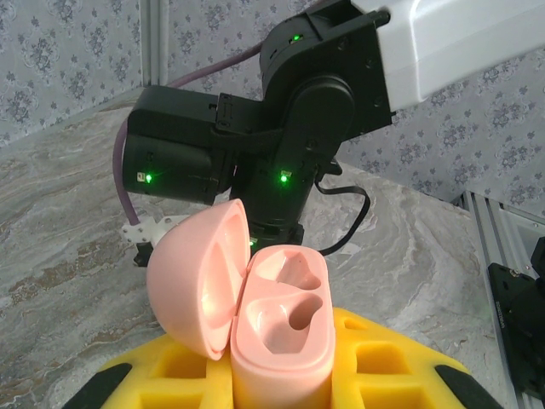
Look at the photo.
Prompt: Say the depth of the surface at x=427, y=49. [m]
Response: 0.170

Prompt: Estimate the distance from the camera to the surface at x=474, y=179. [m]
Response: 0.673

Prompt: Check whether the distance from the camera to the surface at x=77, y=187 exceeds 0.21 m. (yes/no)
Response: Yes.

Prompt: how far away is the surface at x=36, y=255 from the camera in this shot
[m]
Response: 0.361

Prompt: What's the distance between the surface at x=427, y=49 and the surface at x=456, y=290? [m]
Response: 0.394

